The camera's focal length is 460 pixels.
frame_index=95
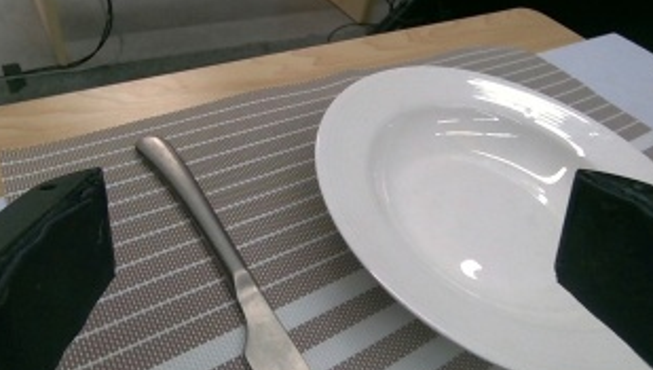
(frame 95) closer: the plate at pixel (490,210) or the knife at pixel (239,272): The knife
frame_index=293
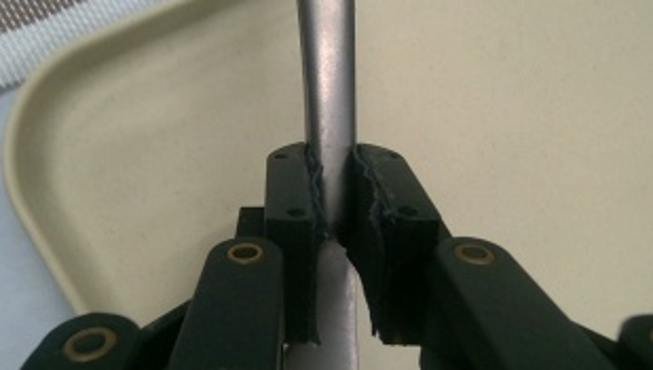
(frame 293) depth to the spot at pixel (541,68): 0.18 meters
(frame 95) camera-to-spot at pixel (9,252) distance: 0.06 meters
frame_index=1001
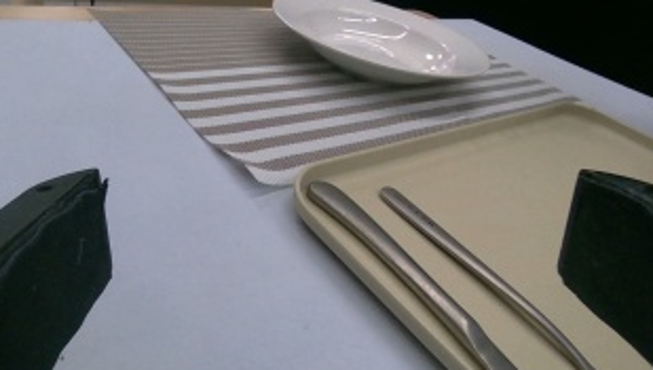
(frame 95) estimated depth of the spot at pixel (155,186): 0.24 meters
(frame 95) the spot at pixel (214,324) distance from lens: 0.20 meters
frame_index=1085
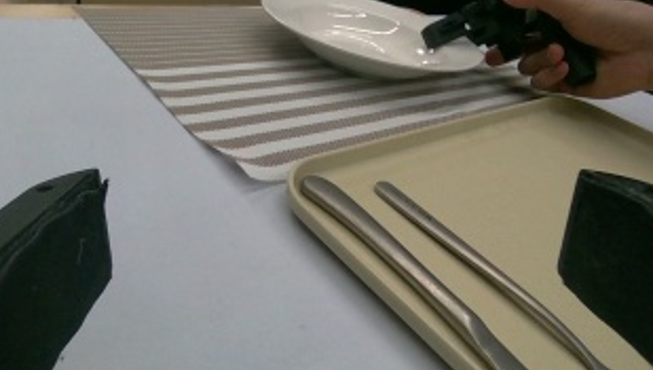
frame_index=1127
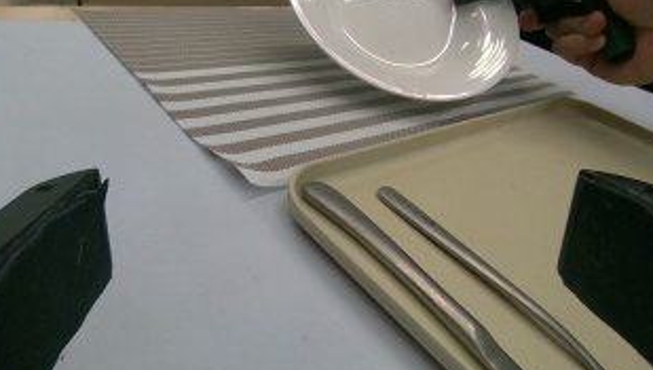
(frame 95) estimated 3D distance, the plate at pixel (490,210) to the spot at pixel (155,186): 0.19 meters
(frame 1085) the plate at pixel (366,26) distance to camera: 0.51 meters
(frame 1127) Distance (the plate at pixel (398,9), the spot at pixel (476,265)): 0.28 meters
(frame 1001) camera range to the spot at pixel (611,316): 0.09 meters
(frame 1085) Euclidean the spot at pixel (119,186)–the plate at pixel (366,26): 0.37 meters
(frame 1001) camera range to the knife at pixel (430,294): 0.21 meters
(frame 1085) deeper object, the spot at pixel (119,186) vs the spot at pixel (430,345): The spot at pixel (119,186)
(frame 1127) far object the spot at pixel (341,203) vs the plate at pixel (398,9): The plate at pixel (398,9)
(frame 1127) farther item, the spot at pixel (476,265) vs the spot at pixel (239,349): The spot at pixel (476,265)
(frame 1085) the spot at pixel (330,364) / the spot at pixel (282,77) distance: 0.26 meters
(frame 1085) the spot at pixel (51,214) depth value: 0.07 meters
